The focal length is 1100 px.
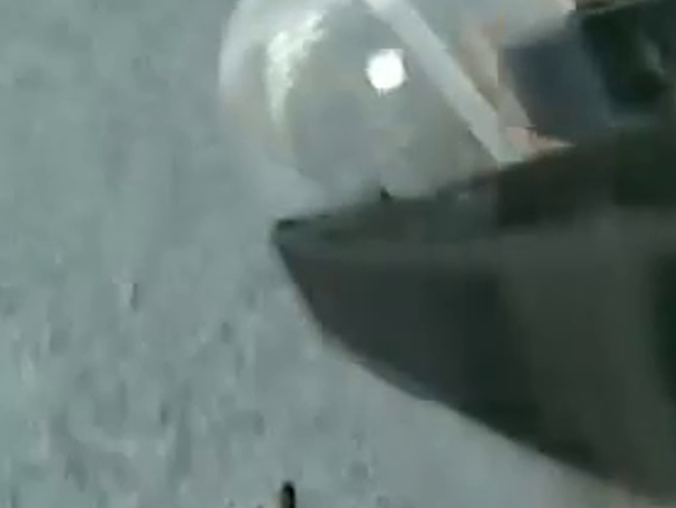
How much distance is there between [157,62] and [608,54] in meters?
0.223

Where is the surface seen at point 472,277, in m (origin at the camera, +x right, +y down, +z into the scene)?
(0.012, 0.002, 0.100)

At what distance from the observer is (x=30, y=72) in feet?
1.177

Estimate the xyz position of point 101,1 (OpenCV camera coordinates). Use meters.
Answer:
(-0.077, -0.083, 0.377)

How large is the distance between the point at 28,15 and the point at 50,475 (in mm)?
173

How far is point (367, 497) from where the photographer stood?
9.97 inches

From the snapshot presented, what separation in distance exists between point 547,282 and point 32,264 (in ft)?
0.786

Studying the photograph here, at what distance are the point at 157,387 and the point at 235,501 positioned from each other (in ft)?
0.134

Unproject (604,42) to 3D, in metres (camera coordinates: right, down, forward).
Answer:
(0.037, -0.029, 0.154)

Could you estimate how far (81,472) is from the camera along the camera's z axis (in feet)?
0.875

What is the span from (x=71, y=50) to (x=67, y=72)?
0.40 inches

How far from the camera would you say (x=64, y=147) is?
13.20 inches

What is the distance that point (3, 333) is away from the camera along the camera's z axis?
29.6 cm

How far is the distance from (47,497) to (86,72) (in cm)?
14.6

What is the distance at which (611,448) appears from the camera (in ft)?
0.306

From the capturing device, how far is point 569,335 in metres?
0.092

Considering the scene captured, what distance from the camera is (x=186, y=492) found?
259mm

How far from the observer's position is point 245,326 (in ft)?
0.948
